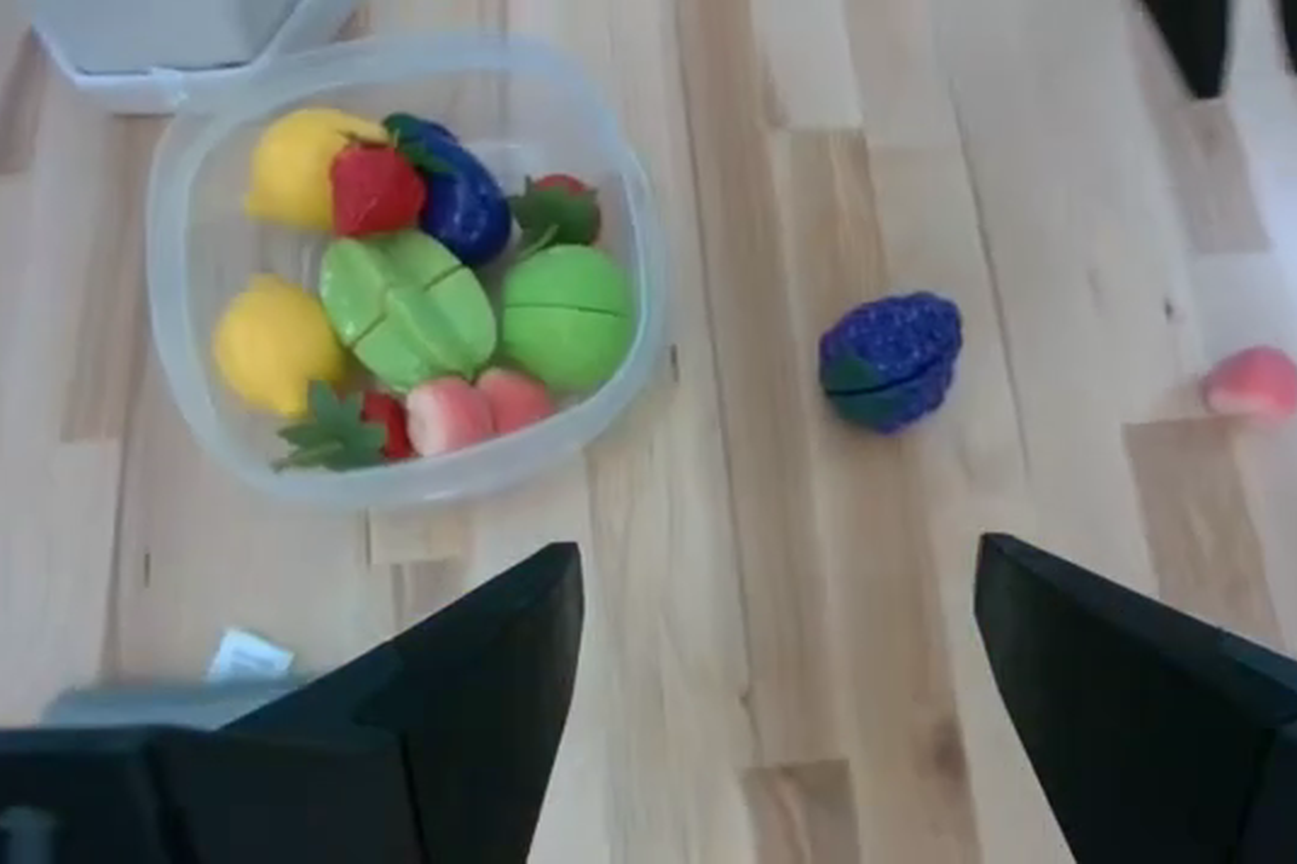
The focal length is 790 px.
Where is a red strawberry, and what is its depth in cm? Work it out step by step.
Pixel: (373, 177)
Edge pixels: (333, 191), (425, 184)
Apparent size = sqrt((425 - 333)**2 + (191 - 184)**2) = 92 px
True size ~ 3.0 cm
Distance = focal length * true size / apparent size = 790 * 3.0 / 92 = 25.8 cm
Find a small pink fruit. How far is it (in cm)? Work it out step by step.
Pixel: (444, 402)
Edge pixels: (409, 426), (485, 401)
Apparent size = sqrt((485 - 409)**2 + (426 - 401)**2) = 80 px
True size ~ 2.6 cm
Distance = focal length * true size / apparent size = 790 * 2.6 / 80 = 25.7 cm
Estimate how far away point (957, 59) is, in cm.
36.6
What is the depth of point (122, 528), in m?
0.29
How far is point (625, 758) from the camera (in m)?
0.28
